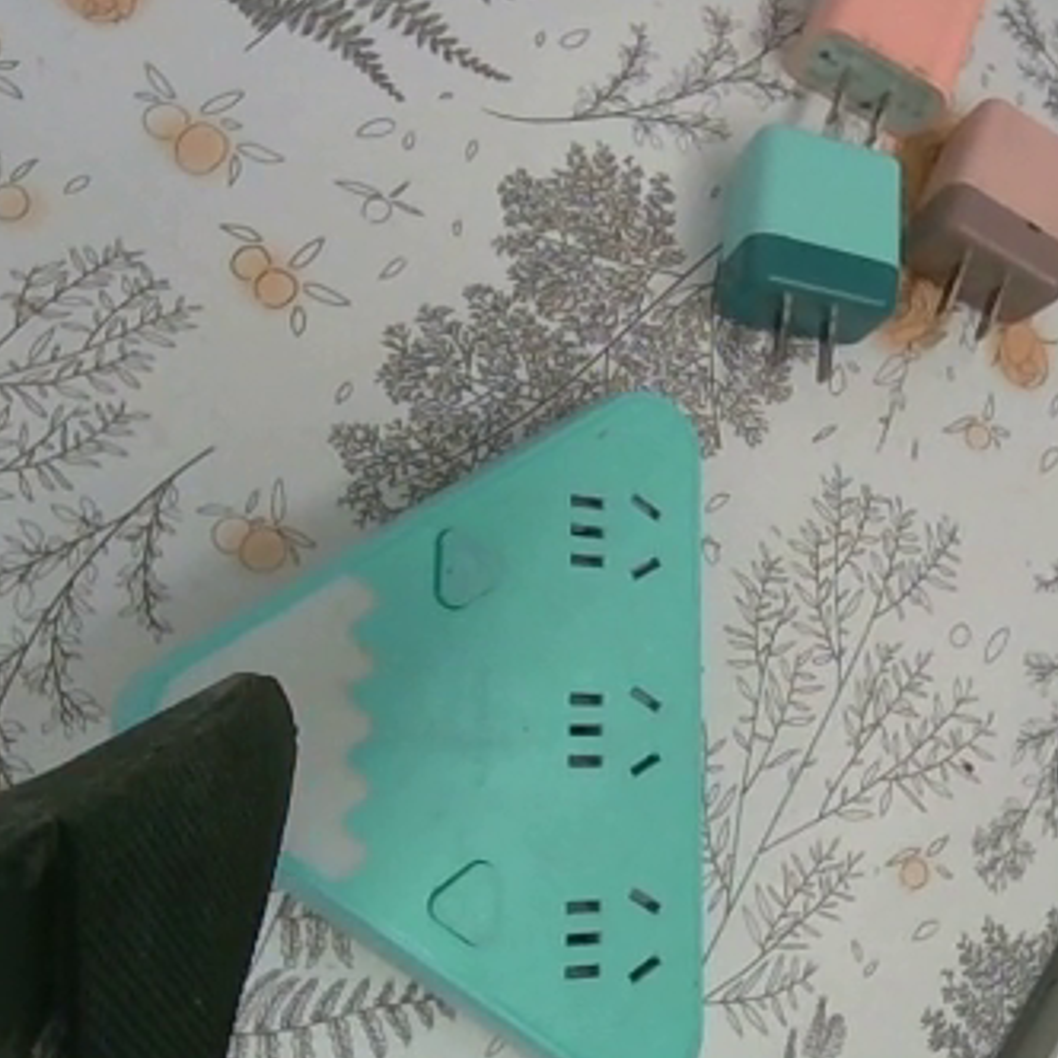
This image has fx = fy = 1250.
Prompt: Edge to edge, how wide is the teal plug near (811, 224)?
Options: 6.3 centimetres | 4.4 centimetres
Response: 4.4 centimetres

Prompt: How far are the teal power strip near (492, 664) and the teal plug near (811, 224) from each other?
Options: 8.6 centimetres | 13.6 centimetres
Response: 13.6 centimetres

Prompt: Which of the teal power strip near (492, 664) and the teal plug near (811, 224) is at the front, depth-wise?
Options: the teal power strip | the teal plug
Response: the teal power strip

